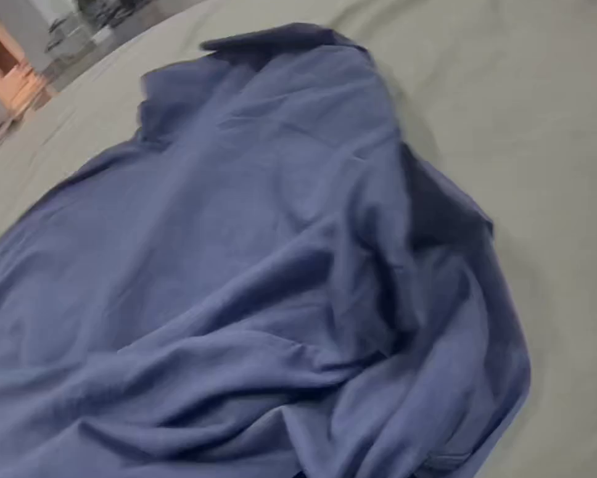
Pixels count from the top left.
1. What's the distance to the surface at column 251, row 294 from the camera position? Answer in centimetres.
It's about 13.4 cm away.
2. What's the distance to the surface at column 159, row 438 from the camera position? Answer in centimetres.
It's about 11.4 cm away.
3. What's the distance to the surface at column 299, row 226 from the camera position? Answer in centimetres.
It's about 14.7 cm away.
